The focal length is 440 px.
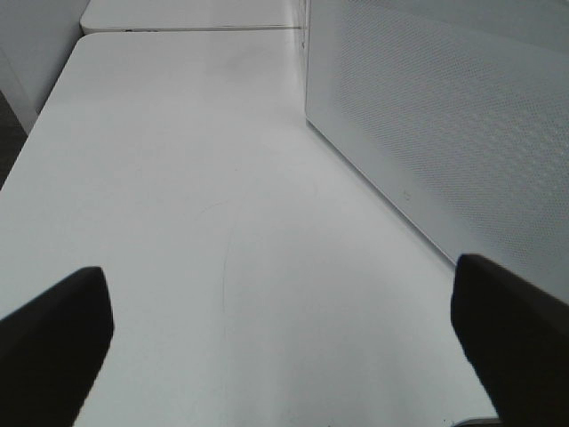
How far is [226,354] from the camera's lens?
14.43 inches

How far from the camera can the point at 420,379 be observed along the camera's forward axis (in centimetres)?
35.2

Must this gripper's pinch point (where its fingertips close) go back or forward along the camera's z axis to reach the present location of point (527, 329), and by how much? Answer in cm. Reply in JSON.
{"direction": "back", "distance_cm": 3.0}

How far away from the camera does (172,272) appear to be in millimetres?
418

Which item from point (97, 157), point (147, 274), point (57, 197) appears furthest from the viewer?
point (97, 157)

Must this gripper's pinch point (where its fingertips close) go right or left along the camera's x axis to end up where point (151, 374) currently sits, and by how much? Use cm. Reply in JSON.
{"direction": "left", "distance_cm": 10.6}

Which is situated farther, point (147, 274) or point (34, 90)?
point (34, 90)

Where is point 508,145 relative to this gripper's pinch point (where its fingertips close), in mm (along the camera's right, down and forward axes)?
(156, -65, 185)

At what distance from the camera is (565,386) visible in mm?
79

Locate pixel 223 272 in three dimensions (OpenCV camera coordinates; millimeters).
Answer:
(-56, 75, 417)

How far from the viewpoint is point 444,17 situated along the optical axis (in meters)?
0.308

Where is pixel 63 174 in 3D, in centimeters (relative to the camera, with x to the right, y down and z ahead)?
(-24.9, -2.2, 50.3)

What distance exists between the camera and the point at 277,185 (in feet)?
1.607

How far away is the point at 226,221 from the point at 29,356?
0.371 m

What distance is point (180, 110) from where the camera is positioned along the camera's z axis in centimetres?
57.8

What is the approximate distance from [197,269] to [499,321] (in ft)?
1.139

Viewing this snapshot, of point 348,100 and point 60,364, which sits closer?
point 60,364

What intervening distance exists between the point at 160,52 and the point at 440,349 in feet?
1.821

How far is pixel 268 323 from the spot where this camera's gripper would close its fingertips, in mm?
276

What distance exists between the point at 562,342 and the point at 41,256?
0.454m

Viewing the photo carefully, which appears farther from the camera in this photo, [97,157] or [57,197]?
[97,157]

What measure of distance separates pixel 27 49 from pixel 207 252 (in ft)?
1.236

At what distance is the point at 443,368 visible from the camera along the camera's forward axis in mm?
358

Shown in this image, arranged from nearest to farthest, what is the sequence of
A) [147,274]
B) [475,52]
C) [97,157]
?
[475,52]
[147,274]
[97,157]

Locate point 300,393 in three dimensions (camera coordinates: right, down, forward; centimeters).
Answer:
(1.4, 15.6, 34.5)

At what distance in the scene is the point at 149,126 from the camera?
0.558m

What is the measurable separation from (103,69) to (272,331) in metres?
0.469
